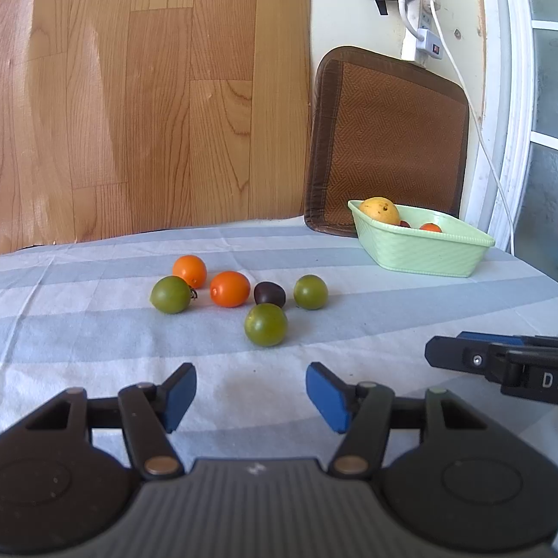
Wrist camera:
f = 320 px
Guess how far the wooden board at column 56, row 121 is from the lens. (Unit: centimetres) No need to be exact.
34
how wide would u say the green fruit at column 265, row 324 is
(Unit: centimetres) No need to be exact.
3
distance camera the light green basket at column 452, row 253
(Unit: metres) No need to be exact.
0.31
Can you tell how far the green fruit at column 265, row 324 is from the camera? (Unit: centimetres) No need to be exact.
21
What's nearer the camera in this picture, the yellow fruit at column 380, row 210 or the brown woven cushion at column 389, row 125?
yellow fruit
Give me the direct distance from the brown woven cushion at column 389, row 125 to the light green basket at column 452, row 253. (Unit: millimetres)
284
